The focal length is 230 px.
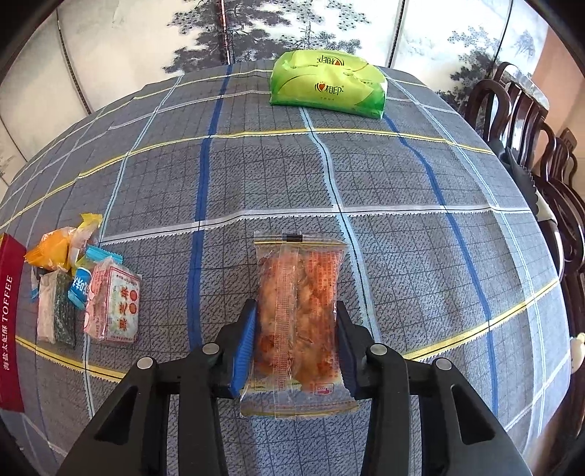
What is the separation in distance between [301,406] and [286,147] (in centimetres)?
20.0

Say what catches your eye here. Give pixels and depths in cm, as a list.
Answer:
- green tissue pack (327, 88): 19.9 cm

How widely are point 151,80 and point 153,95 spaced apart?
265 mm

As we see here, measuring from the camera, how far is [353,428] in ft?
0.31

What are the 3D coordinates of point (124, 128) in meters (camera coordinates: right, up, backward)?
(-0.254, 0.180, -0.230)

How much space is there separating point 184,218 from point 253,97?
198 millimetres

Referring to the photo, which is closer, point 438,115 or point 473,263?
point 473,263

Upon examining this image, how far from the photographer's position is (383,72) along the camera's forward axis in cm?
33.8

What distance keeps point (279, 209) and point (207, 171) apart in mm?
78

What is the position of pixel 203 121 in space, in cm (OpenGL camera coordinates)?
(-10.5, 14.8, -21.9)

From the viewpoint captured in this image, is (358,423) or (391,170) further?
(391,170)

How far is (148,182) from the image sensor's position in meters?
0.17

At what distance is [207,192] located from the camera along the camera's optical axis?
167 millimetres

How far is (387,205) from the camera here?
0.547 feet

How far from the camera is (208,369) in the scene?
64mm

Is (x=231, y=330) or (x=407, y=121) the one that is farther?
(x=407, y=121)

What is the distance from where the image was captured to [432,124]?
0.792ft

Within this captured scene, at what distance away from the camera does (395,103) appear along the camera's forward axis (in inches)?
10.16
